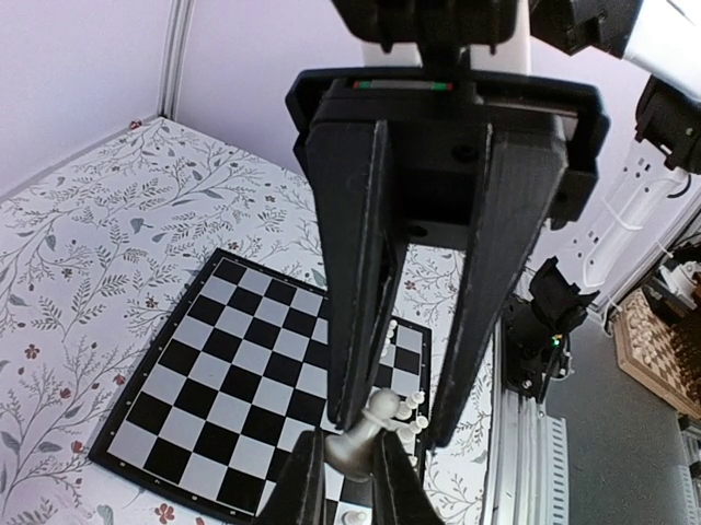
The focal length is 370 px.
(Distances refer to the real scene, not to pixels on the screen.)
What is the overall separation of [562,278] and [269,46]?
23.24 inches

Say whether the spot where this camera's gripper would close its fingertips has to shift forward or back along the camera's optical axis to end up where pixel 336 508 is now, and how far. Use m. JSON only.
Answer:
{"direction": "forward", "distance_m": 0.169}

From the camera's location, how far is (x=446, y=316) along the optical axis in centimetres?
50.5

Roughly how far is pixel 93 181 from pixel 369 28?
21.77 inches

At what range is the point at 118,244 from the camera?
398 millimetres

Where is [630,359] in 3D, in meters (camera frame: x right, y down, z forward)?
(0.533, 0.193, 0.547)

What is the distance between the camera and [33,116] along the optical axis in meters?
0.387

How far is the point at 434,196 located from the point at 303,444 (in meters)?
0.086

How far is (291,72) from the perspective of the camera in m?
0.595

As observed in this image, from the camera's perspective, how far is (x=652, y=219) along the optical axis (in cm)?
54.0

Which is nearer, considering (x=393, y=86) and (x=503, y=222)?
(x=503, y=222)

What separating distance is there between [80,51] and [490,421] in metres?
0.774

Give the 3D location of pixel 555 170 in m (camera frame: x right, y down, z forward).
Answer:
(0.049, -0.020, 0.076)

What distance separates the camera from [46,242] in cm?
35.5

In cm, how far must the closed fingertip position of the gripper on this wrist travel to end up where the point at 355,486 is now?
23.8

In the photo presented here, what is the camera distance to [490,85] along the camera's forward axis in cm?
9.4

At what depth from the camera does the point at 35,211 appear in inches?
14.90

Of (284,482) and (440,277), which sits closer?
(284,482)

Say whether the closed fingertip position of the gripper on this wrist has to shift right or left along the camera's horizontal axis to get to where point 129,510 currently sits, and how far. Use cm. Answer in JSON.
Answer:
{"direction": "left", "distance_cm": 17.2}

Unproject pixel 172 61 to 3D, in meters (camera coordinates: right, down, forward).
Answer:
(-0.348, -0.389, 0.621)

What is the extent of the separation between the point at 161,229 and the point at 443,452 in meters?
0.429

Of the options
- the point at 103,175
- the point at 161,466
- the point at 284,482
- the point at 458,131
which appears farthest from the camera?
the point at 103,175

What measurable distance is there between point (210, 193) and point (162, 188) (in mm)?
74

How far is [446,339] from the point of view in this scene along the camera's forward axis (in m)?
0.471

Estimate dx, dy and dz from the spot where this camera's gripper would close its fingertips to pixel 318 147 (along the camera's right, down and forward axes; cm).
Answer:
(-0.8, -8.1, 0.2)

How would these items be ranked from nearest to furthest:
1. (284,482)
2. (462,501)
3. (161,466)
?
1. (284,482)
2. (161,466)
3. (462,501)
